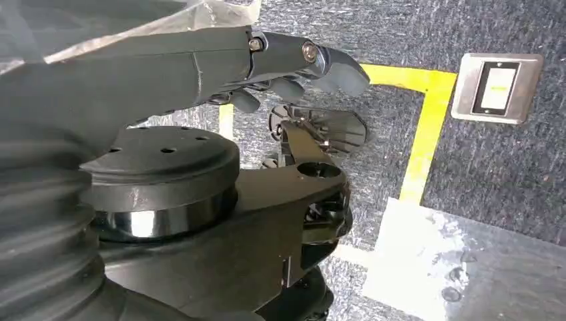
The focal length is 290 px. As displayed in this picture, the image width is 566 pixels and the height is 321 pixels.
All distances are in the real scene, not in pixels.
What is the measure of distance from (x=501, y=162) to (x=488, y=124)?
0.076m

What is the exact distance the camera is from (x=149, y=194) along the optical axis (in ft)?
0.497

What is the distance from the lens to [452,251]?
60.9cm

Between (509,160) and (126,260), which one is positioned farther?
(509,160)

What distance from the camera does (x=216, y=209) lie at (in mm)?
187

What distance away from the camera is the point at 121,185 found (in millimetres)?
147

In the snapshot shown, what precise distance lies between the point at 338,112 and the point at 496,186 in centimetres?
33.7

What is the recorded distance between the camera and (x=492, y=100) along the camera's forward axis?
0.499 m

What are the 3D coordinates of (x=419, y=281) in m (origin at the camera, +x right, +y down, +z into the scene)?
(0.306, 0.277, 0.661)

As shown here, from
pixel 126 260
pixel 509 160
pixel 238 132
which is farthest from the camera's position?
pixel 238 132

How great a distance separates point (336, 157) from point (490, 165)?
0.979 ft

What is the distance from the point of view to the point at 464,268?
2.000ft

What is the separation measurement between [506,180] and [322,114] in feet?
1.226

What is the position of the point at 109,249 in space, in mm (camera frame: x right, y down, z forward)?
(-100, 48, 158)

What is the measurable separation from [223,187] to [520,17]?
0.554 metres

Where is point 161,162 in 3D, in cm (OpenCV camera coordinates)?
(-7.2, 0.0, 16.1)

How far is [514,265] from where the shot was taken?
0.566 m

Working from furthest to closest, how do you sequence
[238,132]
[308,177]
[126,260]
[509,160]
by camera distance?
[238,132], [509,160], [308,177], [126,260]

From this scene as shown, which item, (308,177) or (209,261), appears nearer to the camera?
(209,261)

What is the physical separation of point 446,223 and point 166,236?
0.597m

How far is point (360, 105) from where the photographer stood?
0.601 m

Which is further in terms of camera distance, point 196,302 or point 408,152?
point 408,152

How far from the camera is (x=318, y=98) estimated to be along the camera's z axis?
633mm
